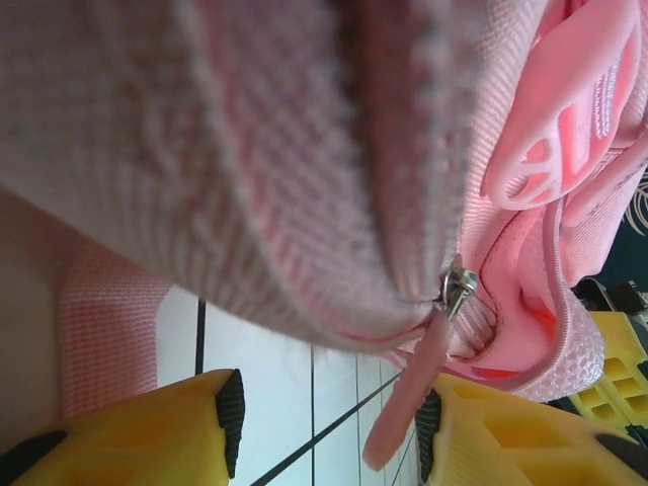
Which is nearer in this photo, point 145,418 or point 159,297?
point 145,418

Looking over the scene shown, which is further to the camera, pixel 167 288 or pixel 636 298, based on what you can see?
pixel 636 298

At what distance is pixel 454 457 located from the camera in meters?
0.070

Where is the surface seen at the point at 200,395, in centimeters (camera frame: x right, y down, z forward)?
(-2.3, 2.9, 7.7)

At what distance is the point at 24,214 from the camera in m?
0.072

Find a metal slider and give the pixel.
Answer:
[456, 289]

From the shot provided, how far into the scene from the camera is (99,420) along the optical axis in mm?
67

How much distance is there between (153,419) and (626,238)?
826 mm

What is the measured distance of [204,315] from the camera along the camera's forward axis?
121 mm

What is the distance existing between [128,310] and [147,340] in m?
0.010

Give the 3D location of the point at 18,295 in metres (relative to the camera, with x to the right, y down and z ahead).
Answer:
(-0.053, 0.009, 0.069)

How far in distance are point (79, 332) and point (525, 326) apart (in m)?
0.113

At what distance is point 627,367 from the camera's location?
0.676ft

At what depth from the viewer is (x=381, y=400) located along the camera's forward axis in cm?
38.4

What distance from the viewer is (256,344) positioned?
151mm

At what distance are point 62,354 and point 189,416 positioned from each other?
0.029 m

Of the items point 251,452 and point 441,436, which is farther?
point 251,452

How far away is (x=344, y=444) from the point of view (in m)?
0.255
